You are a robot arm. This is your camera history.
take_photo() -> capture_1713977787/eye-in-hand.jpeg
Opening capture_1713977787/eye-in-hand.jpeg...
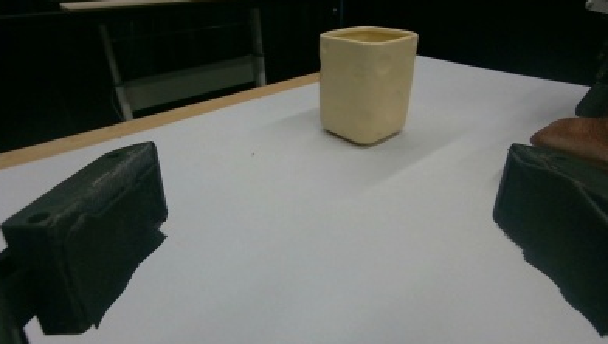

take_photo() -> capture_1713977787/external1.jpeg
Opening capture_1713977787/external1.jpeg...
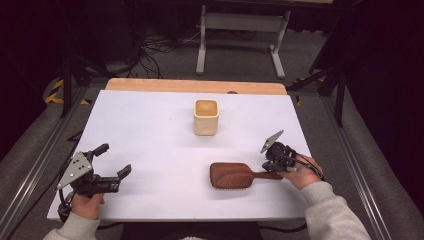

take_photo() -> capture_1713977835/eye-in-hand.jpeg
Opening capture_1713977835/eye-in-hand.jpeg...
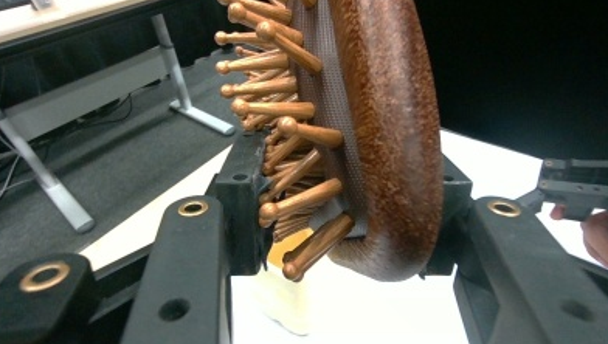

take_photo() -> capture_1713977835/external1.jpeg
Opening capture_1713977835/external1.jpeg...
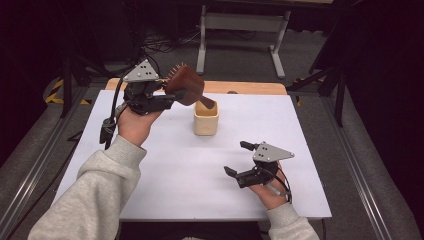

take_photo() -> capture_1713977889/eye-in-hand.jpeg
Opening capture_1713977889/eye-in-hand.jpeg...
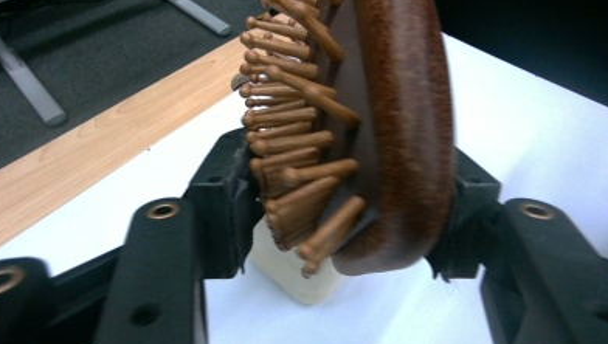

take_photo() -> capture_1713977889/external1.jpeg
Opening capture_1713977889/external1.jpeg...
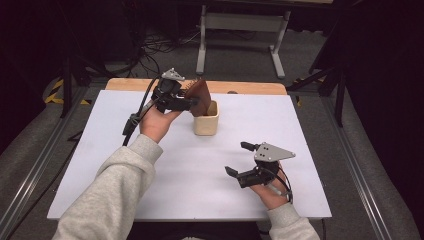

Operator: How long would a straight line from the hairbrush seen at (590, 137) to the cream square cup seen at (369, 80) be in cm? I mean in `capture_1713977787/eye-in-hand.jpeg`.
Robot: 20.0
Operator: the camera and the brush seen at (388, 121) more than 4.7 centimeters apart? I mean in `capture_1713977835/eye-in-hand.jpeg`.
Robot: yes
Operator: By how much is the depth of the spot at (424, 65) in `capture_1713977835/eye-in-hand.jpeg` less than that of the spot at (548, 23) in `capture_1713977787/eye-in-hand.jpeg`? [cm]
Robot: 56.2
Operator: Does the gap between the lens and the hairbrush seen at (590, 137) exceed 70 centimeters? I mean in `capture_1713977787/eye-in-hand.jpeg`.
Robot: no
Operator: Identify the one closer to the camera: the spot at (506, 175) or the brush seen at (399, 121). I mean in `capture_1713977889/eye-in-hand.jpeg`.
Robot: brush seen at (399, 121)
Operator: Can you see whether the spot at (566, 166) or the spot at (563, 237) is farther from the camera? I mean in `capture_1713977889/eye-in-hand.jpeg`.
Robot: spot at (566, 166)
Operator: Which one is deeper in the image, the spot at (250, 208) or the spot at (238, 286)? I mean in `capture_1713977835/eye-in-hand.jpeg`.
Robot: spot at (238, 286)
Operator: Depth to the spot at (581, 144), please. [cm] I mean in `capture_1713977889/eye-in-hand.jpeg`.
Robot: 36.4
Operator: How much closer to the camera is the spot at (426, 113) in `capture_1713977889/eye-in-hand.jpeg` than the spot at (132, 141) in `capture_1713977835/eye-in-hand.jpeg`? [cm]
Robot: 168.2
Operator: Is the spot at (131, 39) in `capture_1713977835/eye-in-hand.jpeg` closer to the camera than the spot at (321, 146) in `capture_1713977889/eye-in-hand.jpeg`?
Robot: no
